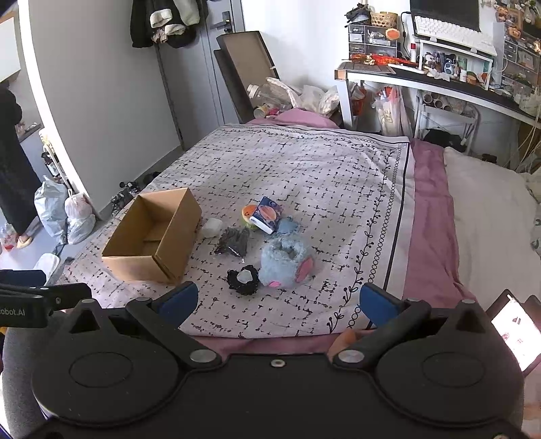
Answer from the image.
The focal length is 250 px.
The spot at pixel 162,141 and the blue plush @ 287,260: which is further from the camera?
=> spot at pixel 162,141
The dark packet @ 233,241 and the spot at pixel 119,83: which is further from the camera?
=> spot at pixel 119,83
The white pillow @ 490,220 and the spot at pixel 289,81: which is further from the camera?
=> spot at pixel 289,81
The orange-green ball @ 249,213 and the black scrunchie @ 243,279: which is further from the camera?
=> orange-green ball
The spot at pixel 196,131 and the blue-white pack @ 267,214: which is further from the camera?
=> spot at pixel 196,131
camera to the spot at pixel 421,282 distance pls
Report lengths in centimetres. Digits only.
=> 37.0
